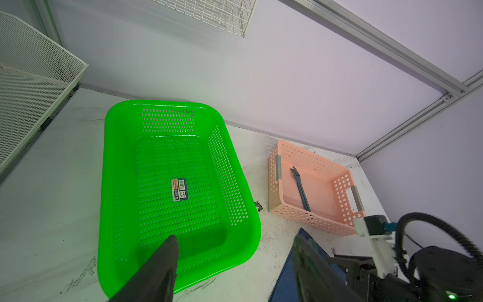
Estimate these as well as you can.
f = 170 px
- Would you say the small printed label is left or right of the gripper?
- left
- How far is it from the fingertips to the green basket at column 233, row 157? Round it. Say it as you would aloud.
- thirty-two centimetres
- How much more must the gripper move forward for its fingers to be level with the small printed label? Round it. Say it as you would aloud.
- twenty-seven centimetres
